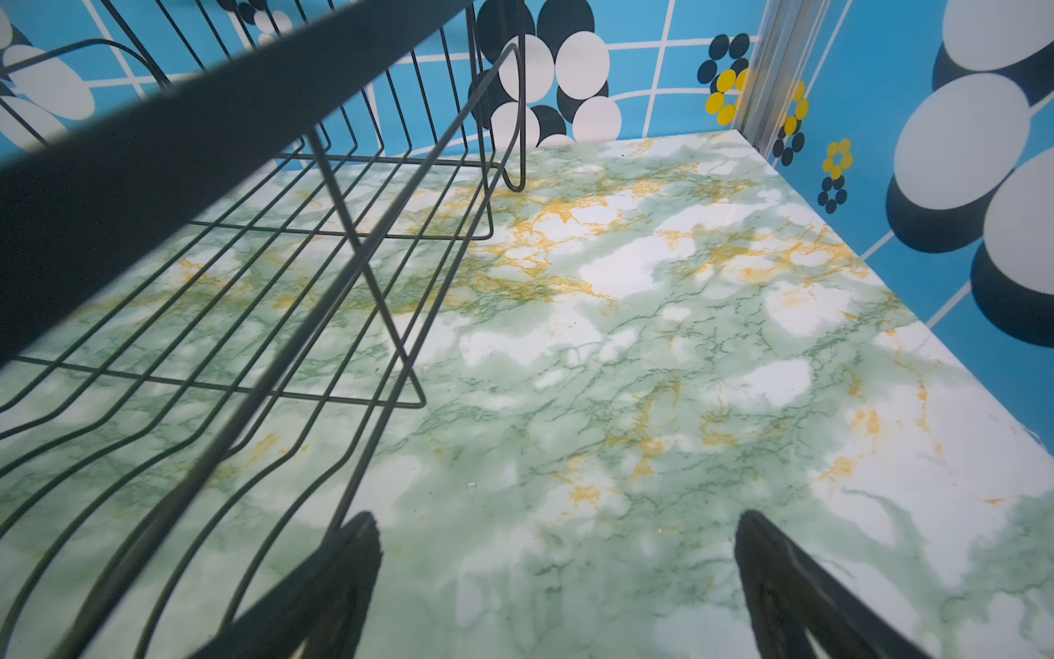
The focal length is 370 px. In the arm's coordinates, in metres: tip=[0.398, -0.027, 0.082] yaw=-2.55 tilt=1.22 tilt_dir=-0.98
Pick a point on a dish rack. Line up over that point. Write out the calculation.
Dish rack: at (162, 378)
Spot straight below the gripper: (551, 587)
Gap right in the image ≈ -0.219 m
Gap up in the image ≈ 0.090 m
Image right, in the arm's axes = (cos(yaw), sin(yaw)) = (cos(-2.55), sin(-2.55)) = (-0.830, -0.558)
Image up, in the arm's axes = (-sin(yaw), cos(yaw)) = (0.558, -0.830)
Move = gap right × image right + gap up × image up = -0.219 × (-0.830, -0.558) + 0.090 × (0.558, -0.830) = (0.232, 0.048) m
Goal = tip + move = (0.398, -0.027) + (0.232, 0.048) = (0.630, 0.021) m
Length of the move = √(0.232² + 0.048²) = 0.237 m
Lined up already (within 0.02 m)? 0.237 ≥ 0.02, so no
